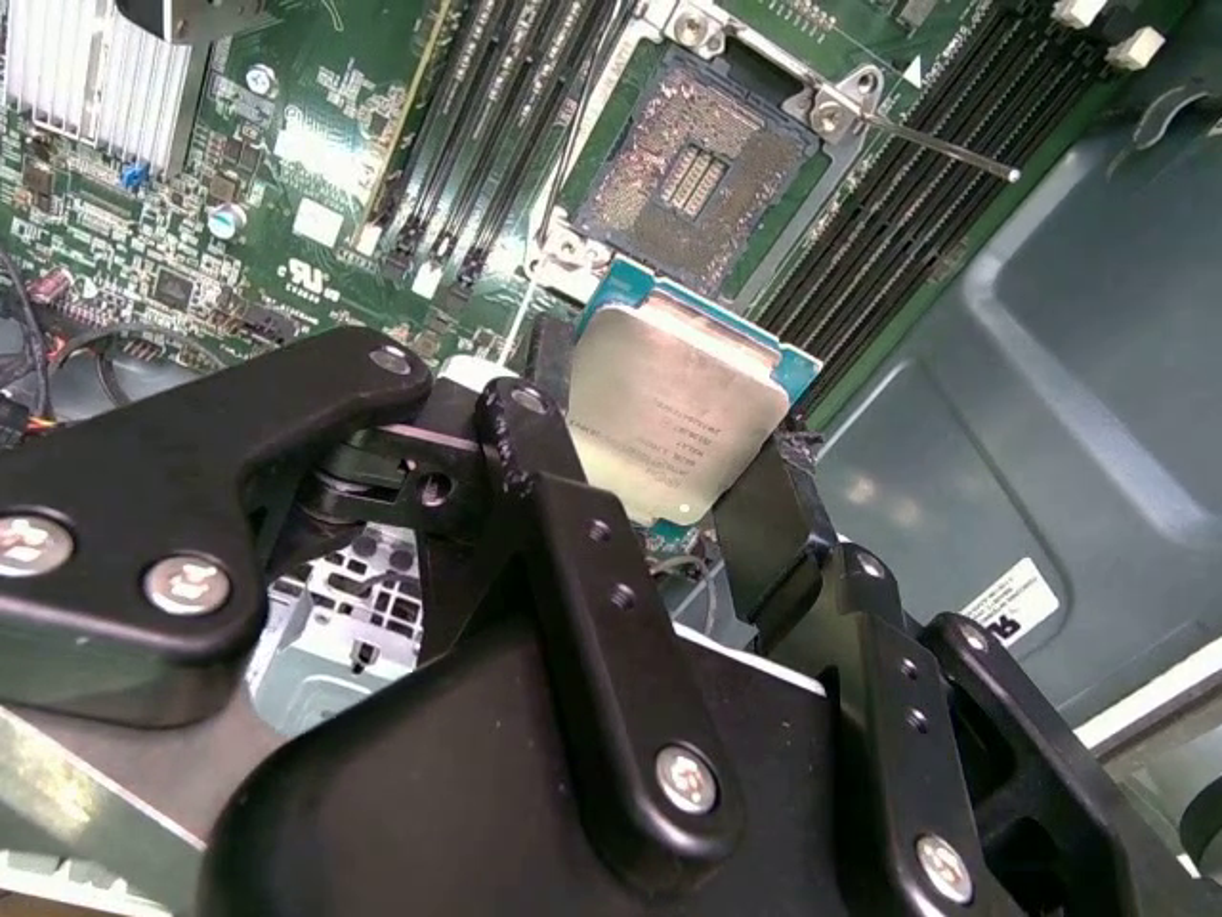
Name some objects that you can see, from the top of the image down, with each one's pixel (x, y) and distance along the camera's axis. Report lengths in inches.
- silver metal heatsink: [83, 71], 7.9 in
- green motherboard: [438, 176], 8.8 in

